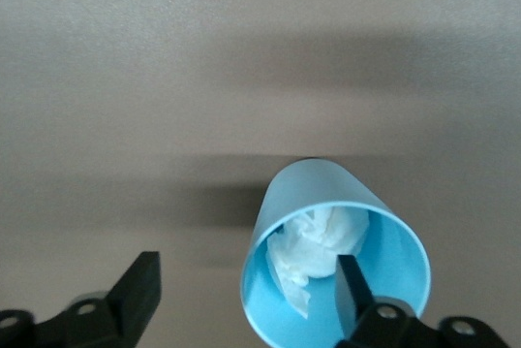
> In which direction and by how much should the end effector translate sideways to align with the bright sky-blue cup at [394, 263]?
68 mm to the right.
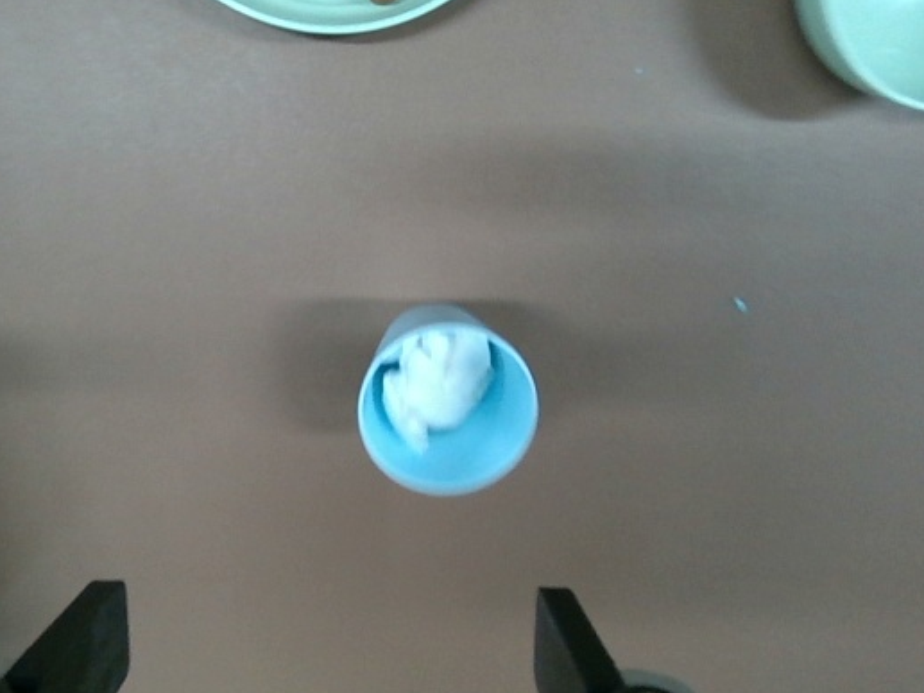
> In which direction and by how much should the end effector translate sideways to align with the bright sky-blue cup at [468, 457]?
53 mm to the right.
